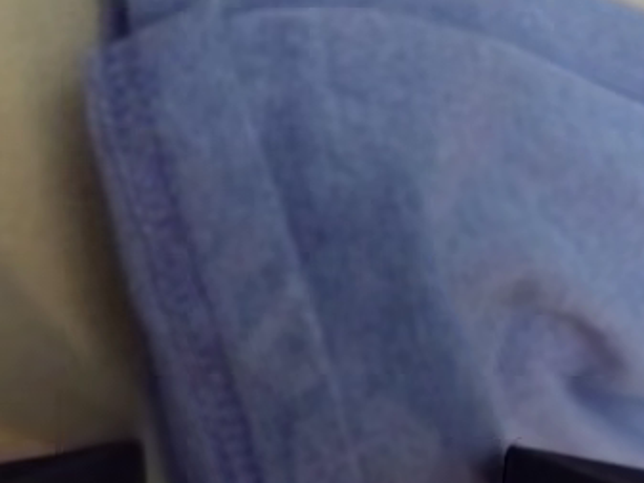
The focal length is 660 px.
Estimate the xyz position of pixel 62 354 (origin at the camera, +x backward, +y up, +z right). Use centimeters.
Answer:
(-11.0, -1.9, -4.6)

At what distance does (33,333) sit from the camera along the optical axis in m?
0.107

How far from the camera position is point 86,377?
0.112m

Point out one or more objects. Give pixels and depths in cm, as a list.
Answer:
- cloth [367, 188]: 11.0 cm

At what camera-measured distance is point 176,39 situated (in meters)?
0.095

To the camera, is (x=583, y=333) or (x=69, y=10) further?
(x=583, y=333)

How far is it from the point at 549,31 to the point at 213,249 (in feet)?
0.351

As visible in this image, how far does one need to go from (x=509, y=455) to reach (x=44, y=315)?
0.086 m

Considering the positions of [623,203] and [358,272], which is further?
[623,203]

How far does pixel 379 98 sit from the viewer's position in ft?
0.372

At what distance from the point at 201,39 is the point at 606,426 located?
0.436 feet

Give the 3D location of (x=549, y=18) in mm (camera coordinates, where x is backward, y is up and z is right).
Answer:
(-154, 58, 57)

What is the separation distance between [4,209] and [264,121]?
47 mm

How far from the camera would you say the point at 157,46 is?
9.5 cm

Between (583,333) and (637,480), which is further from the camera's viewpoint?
(583,333)

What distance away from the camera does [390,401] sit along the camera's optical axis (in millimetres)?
109

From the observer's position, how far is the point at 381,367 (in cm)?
10.9

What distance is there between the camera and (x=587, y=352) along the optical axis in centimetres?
14.3
